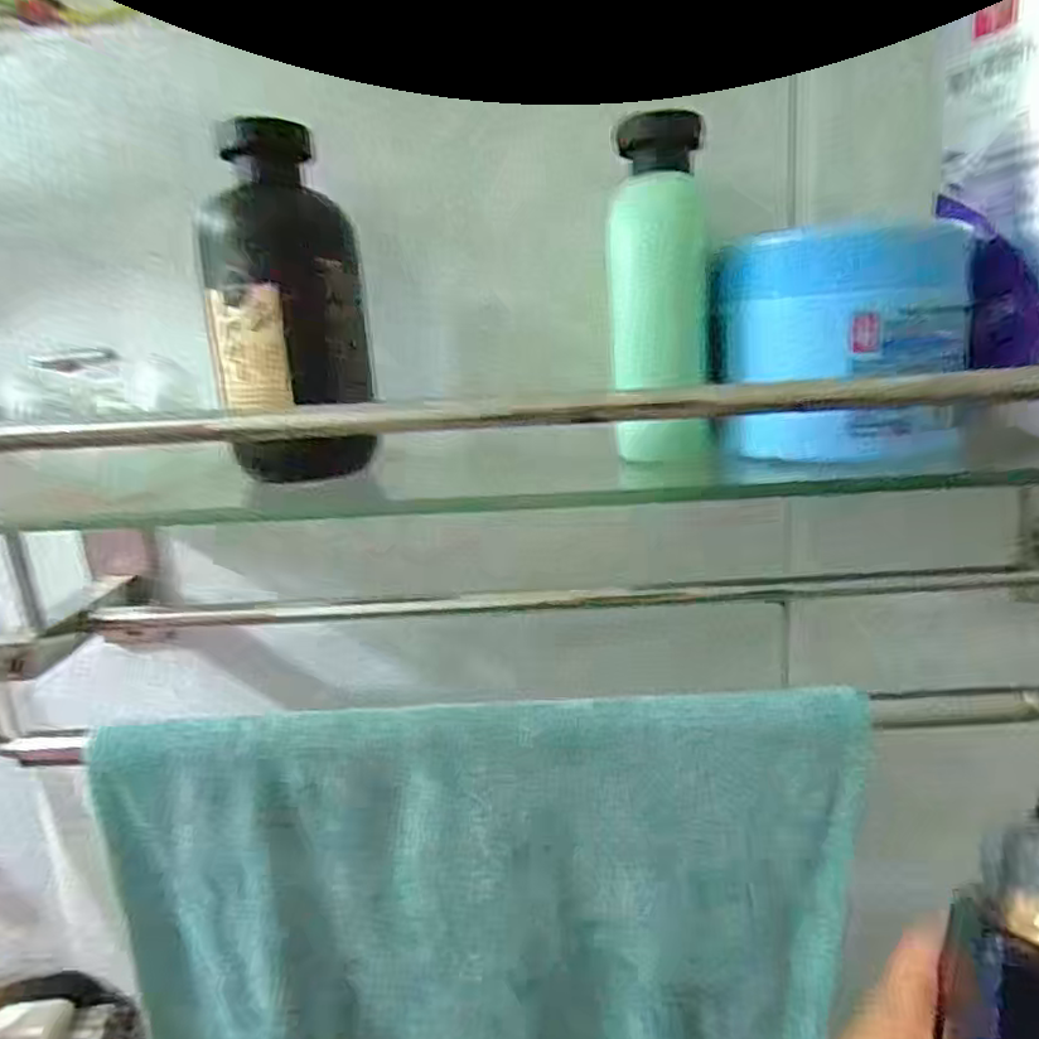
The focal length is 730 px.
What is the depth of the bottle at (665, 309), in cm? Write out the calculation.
Edges: (656, 108), (661, 466)
Real size ≈ 15.1 cm
Apparent size = √((661 − 656)² + (466 − 108)²) = 358 px
Depth = focal length × real size ÷ apparent size = 730 × 15.1 ÷ 358 = 30.8 cm
